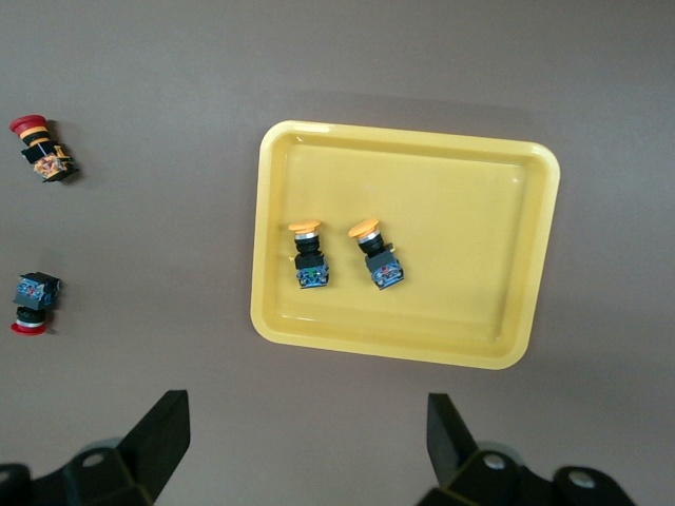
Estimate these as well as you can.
(1) Need depth of the tray at column 465, row 211 from the camera. (Unit: mm) Tell me briefly.
Solution: The tray at column 465, row 211 has a depth from the camera of 483 millimeters.
(2) Need depth of the point at column 158, row 480 from the camera. (Unit: mm) Tell me briefly.
Solution: The point at column 158, row 480 has a depth from the camera of 124 millimeters.
(3) Need depth of the point at column 215, row 136 from the camera. (Unit: mm) Tell me briefly.
Solution: The point at column 215, row 136 has a depth from the camera of 494 millimeters.
